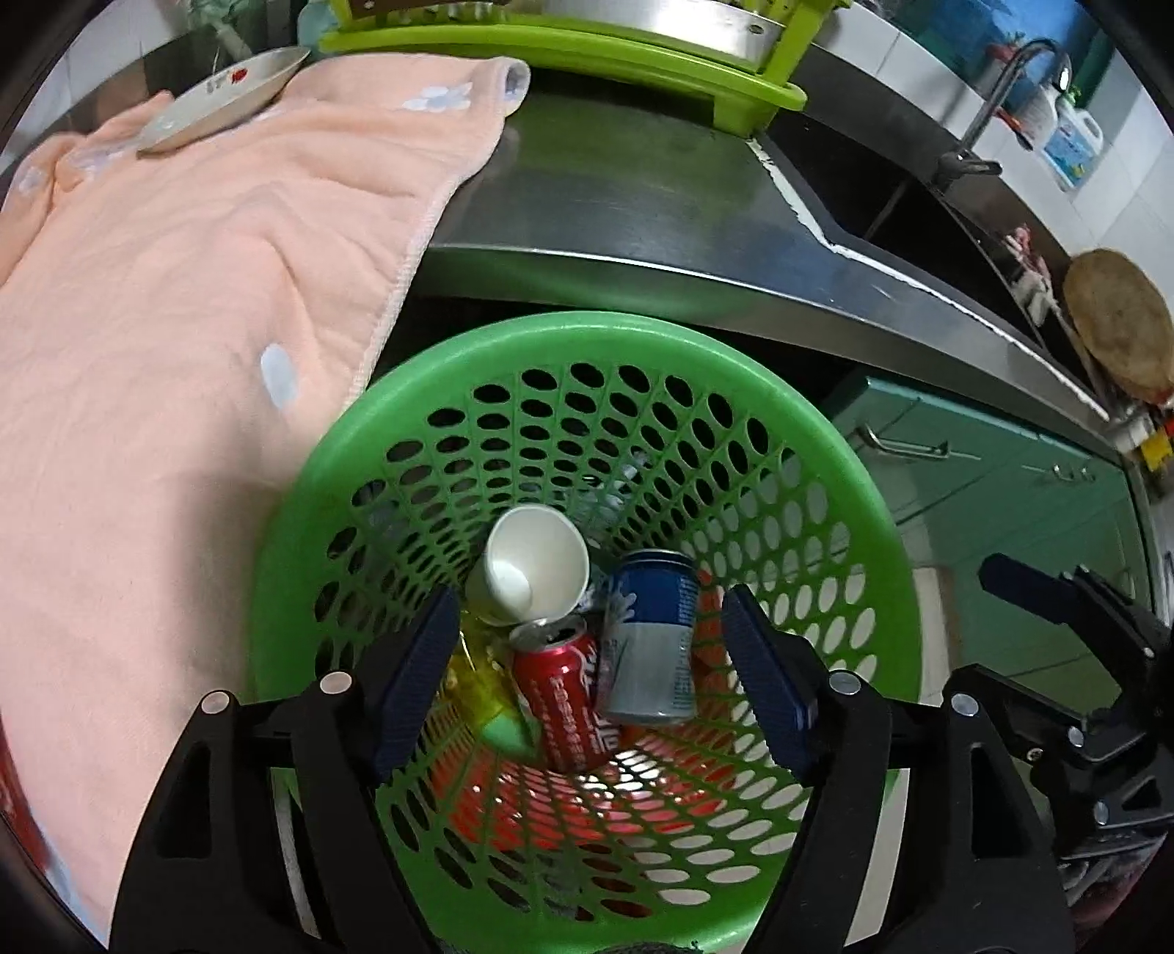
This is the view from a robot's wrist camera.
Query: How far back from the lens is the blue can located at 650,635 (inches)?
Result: About 10.2in.
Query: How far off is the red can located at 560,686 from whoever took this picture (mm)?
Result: About 262mm.
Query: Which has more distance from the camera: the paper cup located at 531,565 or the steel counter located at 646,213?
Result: The paper cup.
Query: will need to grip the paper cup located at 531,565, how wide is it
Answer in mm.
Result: About 71mm.
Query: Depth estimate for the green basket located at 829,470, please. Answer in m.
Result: About 0.198m.
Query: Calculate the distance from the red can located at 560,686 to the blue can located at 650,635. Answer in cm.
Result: About 6.6cm.
